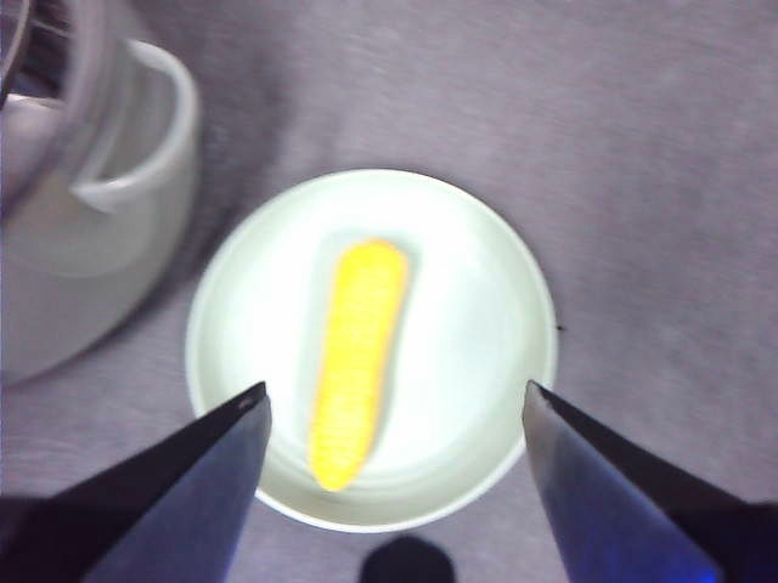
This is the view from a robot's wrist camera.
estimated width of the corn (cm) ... 3.4
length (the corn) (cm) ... 13.4
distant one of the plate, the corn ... plate
